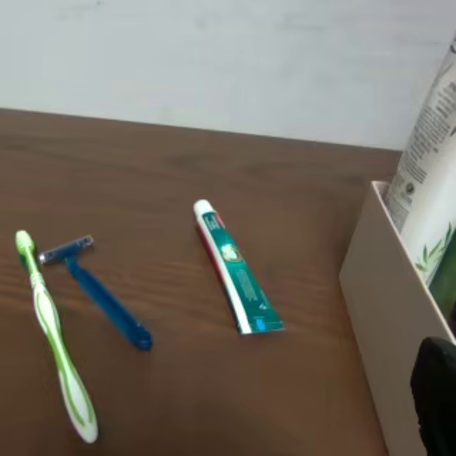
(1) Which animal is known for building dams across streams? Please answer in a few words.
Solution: The beaver
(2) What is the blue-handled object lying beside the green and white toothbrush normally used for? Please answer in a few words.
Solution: Shaving hair
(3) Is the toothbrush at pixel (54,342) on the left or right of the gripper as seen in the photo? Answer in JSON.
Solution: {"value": "left"}
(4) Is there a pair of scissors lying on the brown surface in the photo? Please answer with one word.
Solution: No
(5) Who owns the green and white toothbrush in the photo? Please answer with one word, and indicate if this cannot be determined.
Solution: Unknown
